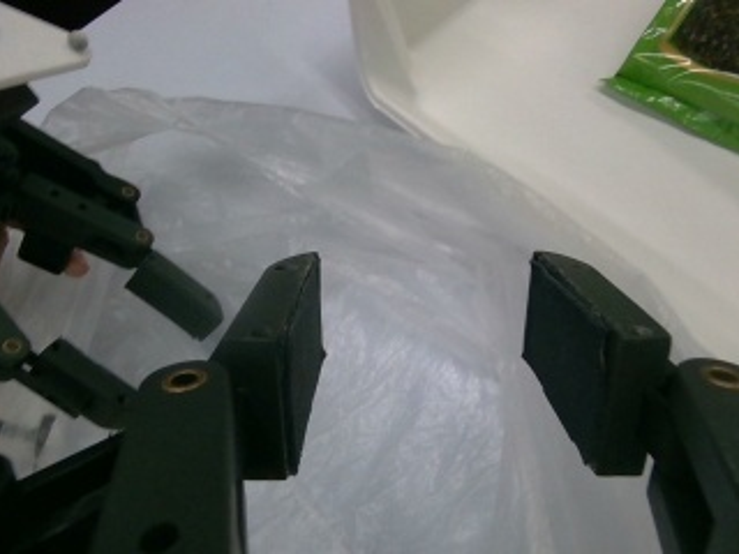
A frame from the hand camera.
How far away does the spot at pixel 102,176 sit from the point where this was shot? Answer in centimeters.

It's about 21.9 cm away.

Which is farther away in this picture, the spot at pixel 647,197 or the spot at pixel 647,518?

My answer is the spot at pixel 647,197.

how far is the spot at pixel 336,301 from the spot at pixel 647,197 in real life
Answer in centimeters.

About 14.8 cm apart.

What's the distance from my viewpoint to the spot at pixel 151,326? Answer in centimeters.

26.5 cm, roughly.

